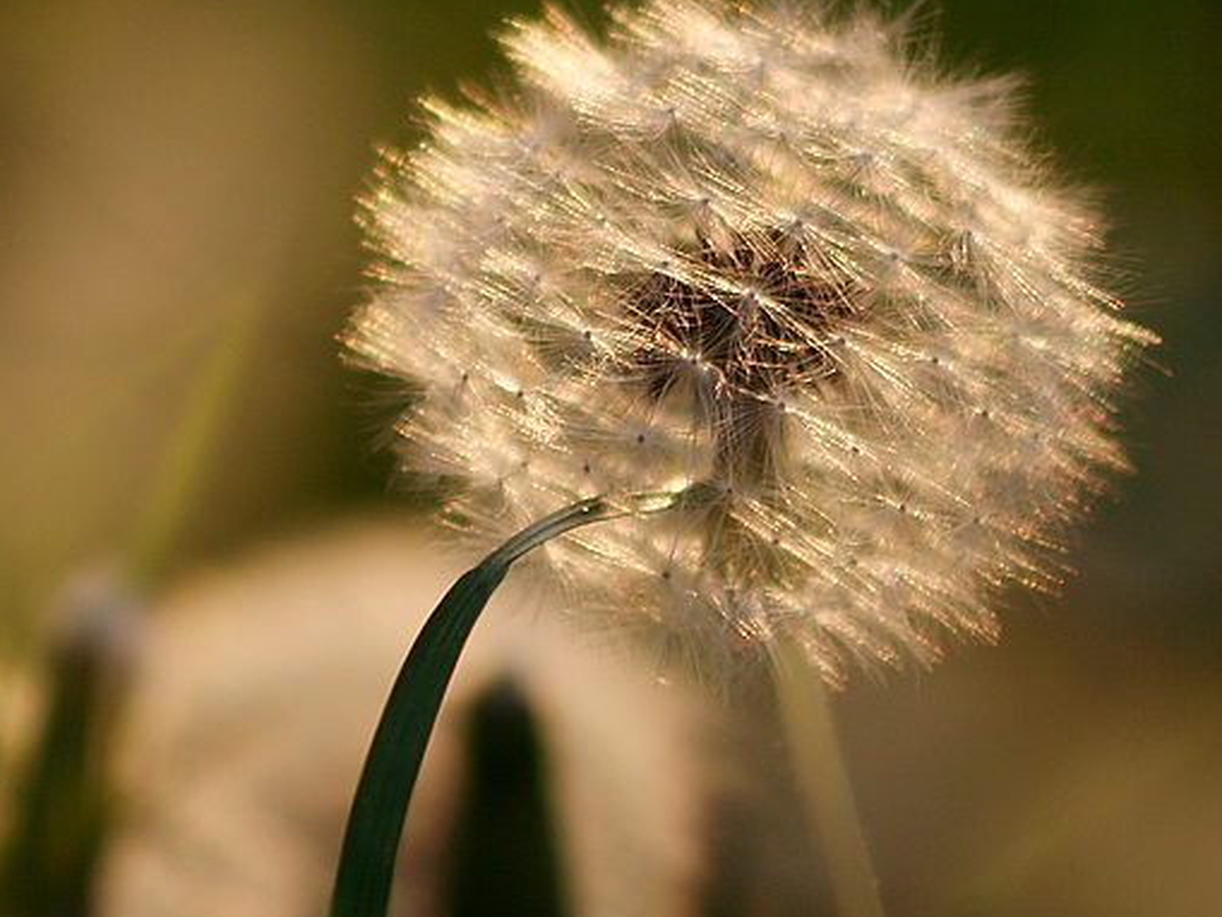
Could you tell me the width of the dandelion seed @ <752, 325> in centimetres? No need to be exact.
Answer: 5 cm
